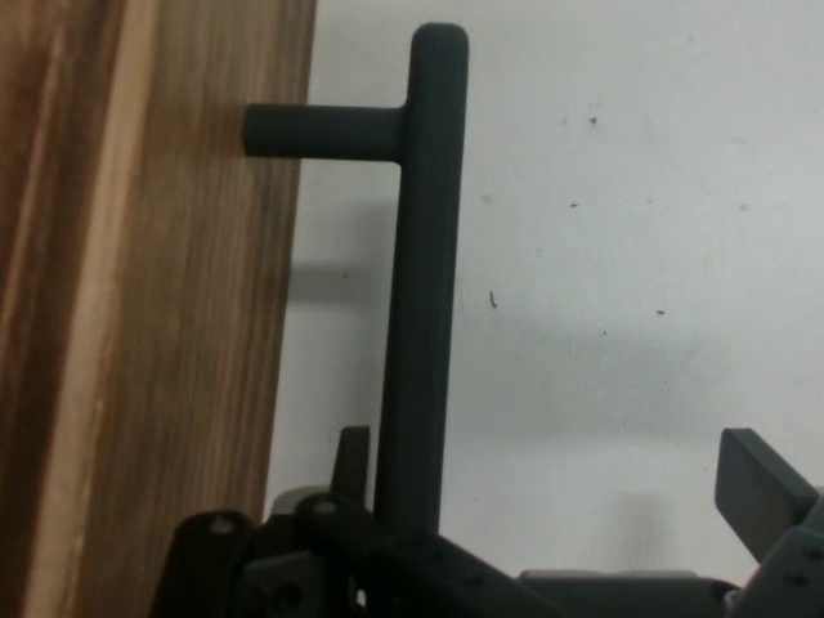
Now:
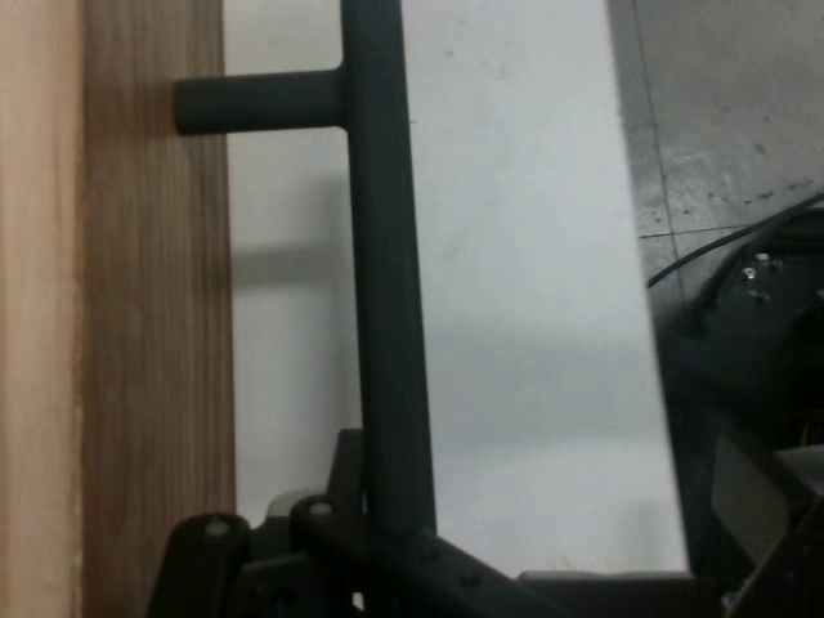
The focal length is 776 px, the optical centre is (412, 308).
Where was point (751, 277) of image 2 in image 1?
out of view
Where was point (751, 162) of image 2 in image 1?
out of view
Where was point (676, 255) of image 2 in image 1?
out of view
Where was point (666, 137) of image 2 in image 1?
out of view
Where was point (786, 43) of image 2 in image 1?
out of view
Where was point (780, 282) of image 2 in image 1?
out of view
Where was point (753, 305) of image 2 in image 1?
out of view
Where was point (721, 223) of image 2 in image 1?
out of view
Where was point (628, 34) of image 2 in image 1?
out of view
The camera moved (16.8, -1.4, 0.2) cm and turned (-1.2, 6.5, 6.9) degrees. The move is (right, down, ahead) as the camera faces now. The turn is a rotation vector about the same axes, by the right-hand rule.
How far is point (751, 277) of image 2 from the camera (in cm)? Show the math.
Match in image 1: out of view, so can't triangulate
Depth by eye ≈ 73.3 cm
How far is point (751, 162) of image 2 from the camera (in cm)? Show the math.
Match in image 1: out of view, so can't triangulate
Depth by eye ≈ 82.1 cm
